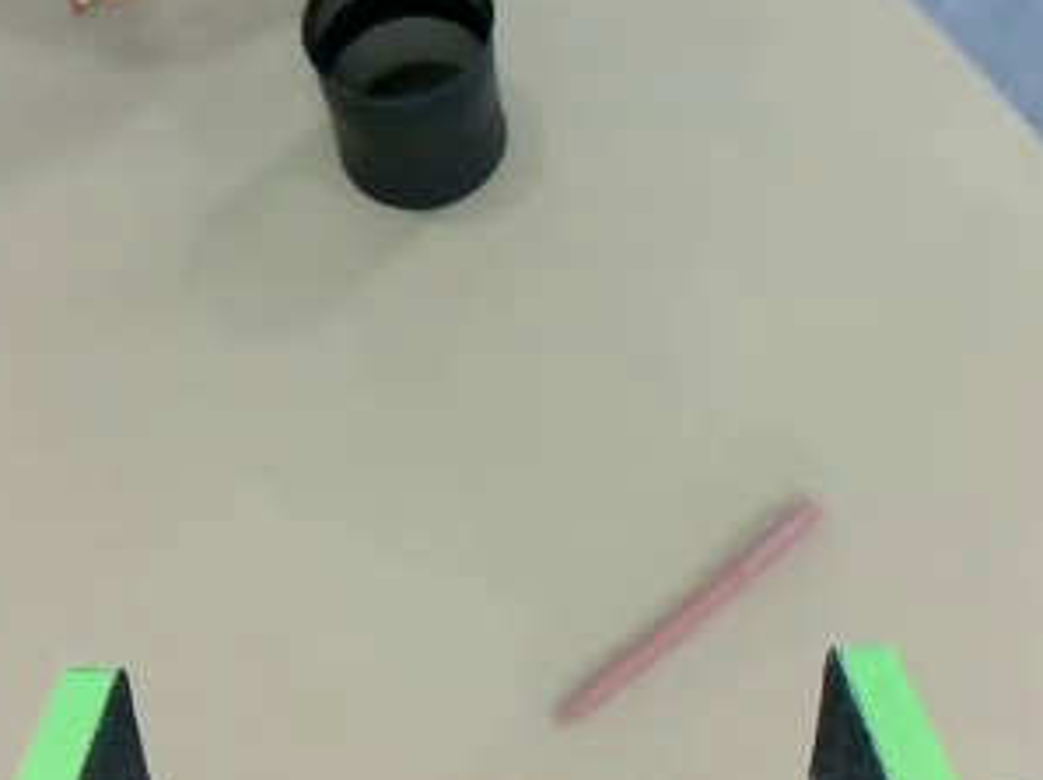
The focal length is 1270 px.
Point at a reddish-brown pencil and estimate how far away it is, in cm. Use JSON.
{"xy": [687, 613], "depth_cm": 51.1}
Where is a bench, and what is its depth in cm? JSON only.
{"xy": [40, 369], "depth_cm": 58.4}
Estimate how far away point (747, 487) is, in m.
0.53
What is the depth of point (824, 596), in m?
0.51
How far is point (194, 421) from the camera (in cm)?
56.8
